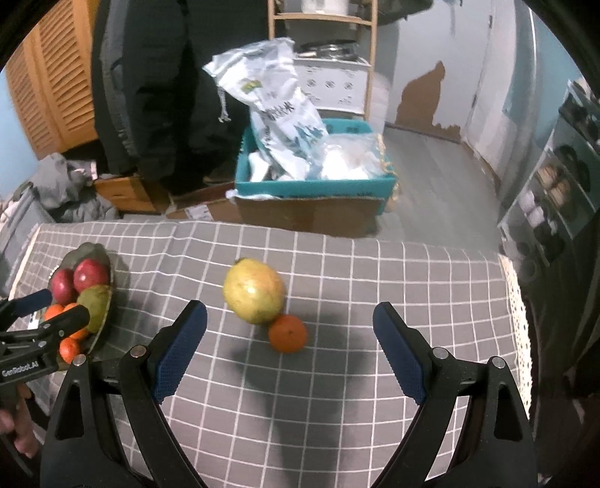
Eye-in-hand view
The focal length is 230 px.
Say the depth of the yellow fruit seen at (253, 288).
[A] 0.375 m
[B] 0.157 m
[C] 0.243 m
C
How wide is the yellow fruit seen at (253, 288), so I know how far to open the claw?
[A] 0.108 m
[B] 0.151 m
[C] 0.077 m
C
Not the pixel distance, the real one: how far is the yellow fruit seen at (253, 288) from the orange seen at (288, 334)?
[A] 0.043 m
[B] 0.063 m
B
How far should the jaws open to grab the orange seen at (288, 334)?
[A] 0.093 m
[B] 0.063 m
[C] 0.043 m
C
